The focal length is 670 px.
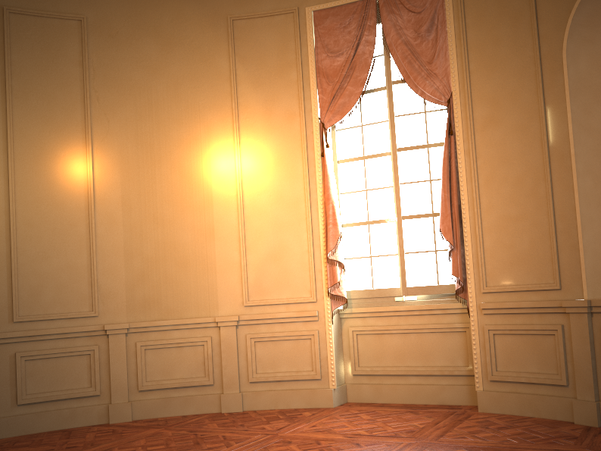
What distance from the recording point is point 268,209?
6405 millimetres

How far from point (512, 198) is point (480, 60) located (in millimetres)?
1188

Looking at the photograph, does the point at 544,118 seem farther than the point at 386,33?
No

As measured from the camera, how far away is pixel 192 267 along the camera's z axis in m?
6.39

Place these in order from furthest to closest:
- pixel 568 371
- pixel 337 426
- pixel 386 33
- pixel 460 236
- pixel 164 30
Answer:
pixel 164 30 > pixel 386 33 > pixel 460 236 > pixel 337 426 > pixel 568 371

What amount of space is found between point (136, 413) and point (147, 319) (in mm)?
856

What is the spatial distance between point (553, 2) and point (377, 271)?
2713 millimetres

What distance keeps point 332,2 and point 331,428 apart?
3.86 m

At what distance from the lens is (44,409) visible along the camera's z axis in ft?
19.5

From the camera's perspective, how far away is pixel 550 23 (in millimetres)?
5015

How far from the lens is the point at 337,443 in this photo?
4.66 m

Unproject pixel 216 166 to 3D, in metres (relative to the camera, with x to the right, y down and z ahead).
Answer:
(-0.80, -0.56, 6.49)

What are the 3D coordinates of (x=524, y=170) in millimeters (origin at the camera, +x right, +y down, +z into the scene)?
(1752, -425, 5188)

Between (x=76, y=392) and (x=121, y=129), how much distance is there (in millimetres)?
2441

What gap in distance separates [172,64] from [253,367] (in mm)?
2998

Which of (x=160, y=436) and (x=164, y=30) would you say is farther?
(x=164, y=30)

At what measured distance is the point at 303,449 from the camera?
180 inches

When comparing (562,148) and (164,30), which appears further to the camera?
(164,30)

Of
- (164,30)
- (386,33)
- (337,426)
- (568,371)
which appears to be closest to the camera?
(568,371)

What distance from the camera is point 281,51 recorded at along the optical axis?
21.3ft

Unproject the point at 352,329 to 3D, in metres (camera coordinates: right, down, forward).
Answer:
(0.49, 0.98, 6.32)

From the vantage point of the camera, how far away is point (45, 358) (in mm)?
5996

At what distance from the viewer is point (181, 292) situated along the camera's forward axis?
637 cm
